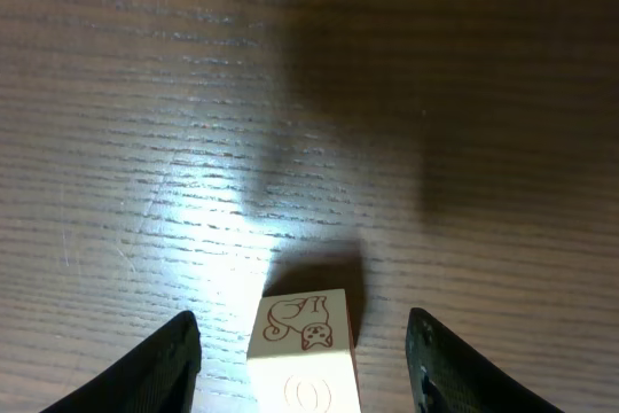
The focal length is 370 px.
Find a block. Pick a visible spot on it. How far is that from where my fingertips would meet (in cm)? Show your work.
Where the fingertips would meet: pixel (295, 341), depth ≈ 9.5 cm
Block: pixel (300, 345), depth ≈ 10.5 cm
Forward = object depth - fingertip depth = 10.5 - 9.5 = 1.0 cm
Right of the fingertips ≈ 0.2 cm
Down from the fingertips ≈ 0.5 cm
Total distance = sqrt(forward^2 + right^2 + down^2) = sqrt(1.0^2 + 0.2^2 + 0.5^2) = 1.1 cm
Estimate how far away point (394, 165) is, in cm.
11.1
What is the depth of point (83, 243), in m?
0.129
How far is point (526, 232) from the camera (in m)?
0.116
